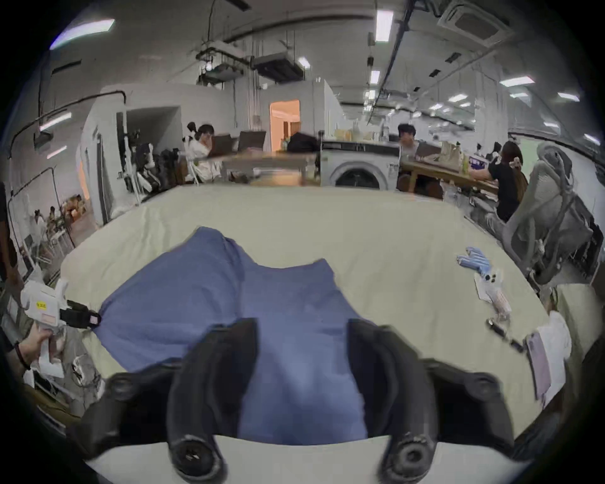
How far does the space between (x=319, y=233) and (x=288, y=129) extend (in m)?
6.356

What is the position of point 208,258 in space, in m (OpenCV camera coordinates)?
(-0.222, 0.038, 0.384)

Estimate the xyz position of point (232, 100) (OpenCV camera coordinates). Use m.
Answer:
(-2.390, -4.839, 4.587)

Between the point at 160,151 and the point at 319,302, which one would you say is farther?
the point at 160,151

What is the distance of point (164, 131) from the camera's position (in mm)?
3501

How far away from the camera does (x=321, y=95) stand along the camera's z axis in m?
4.643

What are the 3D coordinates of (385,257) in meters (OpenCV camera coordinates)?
(0.201, 0.036, 0.404)

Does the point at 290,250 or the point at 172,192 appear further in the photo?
the point at 172,192

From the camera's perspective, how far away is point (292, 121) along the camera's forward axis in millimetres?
5312

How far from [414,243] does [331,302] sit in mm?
341

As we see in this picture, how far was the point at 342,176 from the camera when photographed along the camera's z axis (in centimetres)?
128.3

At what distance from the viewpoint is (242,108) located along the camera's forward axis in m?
4.722

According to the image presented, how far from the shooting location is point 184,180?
13.076 ft

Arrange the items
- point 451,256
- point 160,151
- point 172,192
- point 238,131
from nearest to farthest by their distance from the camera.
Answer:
1. point 451,256
2. point 172,192
3. point 160,151
4. point 238,131

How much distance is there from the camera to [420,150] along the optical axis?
1223 mm

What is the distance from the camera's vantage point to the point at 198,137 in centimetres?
171.4

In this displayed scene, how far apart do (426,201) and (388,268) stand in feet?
2.470

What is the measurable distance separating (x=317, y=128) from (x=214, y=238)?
6.175 m

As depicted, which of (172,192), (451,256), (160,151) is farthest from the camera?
(160,151)

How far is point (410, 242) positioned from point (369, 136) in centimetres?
109.2

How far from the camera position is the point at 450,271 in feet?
1.124

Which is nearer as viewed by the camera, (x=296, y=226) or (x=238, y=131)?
(x=296, y=226)

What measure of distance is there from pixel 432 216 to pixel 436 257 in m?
0.368
